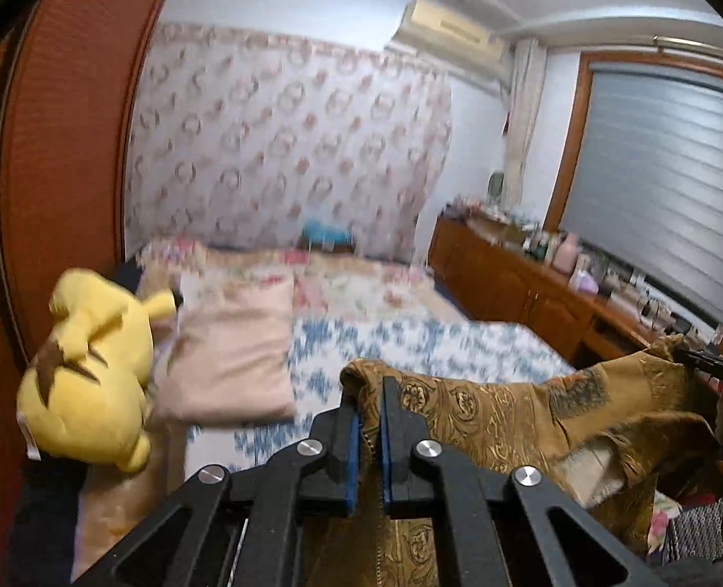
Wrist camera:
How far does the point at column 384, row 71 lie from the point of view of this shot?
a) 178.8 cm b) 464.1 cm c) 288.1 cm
a
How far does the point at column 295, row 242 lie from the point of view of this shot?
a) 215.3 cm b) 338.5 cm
a
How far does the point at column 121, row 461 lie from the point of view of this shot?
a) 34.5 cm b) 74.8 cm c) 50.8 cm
a
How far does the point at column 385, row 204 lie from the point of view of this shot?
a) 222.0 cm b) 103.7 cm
a
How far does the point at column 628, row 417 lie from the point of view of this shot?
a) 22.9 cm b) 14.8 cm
b
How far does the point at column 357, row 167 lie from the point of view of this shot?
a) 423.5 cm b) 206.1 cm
b
